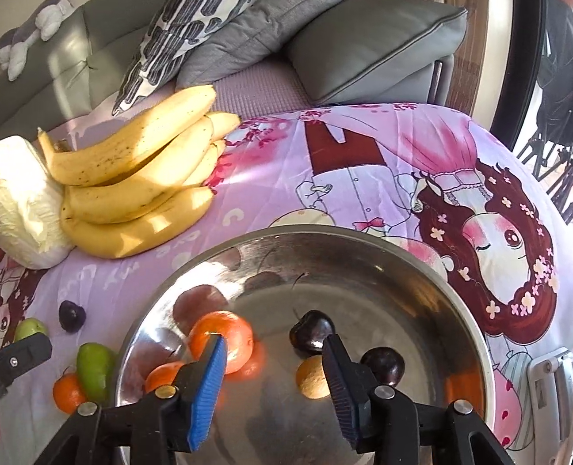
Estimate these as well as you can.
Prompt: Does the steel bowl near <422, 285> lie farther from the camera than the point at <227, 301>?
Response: No.

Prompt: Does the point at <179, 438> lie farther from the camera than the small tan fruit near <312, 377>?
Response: No.

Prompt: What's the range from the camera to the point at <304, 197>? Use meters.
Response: 0.25 m.

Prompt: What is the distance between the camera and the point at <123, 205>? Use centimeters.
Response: 21 cm.

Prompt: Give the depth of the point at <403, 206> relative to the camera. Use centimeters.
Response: 23 cm.

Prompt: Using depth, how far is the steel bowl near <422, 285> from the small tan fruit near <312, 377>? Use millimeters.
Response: 89 mm.

